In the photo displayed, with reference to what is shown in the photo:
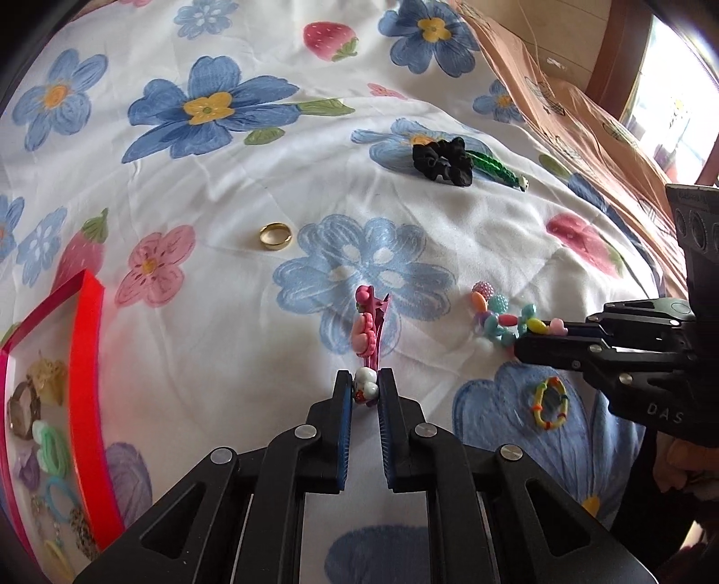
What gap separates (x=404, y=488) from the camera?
6.6 cm

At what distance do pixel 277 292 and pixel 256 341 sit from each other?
0.037 metres

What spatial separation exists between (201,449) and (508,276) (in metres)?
0.243

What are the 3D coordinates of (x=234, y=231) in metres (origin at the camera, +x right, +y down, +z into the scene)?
(-0.103, -0.061, 0.204)

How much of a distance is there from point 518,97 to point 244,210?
0.744 metres

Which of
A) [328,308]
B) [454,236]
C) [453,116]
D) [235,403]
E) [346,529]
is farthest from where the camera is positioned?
[453,116]

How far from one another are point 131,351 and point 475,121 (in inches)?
27.84

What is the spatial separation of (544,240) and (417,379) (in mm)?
205

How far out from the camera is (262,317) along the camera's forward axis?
0.553ft

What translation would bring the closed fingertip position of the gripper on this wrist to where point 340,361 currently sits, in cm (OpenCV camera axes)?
(-1.2, -0.4, 2.6)

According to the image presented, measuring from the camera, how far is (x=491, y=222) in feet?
0.770

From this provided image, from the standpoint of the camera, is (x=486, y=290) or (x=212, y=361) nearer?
(x=212, y=361)

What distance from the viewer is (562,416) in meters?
0.129

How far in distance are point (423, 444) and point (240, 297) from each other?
0.150 meters

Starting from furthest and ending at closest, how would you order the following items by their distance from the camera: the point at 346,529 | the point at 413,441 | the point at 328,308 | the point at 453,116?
1. the point at 453,116
2. the point at 328,308
3. the point at 346,529
4. the point at 413,441

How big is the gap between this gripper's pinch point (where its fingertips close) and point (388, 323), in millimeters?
51

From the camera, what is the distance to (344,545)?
0.097 metres

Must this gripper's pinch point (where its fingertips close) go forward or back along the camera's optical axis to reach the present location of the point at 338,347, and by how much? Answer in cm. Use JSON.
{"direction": "forward", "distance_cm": 3.1}

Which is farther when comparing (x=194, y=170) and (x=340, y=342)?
(x=194, y=170)

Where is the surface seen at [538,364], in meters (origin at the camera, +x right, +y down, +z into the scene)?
(0.104, 0.034, 0.141)

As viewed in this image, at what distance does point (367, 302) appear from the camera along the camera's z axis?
14.6cm

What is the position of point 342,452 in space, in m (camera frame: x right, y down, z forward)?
(-0.006, 0.042, 0.073)

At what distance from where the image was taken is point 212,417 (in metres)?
0.132

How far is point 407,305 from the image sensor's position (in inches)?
7.16

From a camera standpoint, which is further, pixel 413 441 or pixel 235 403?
pixel 235 403

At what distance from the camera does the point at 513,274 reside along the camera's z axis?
205mm

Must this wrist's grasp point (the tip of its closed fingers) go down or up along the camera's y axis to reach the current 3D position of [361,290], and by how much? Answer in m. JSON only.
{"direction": "up", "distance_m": 0.044}
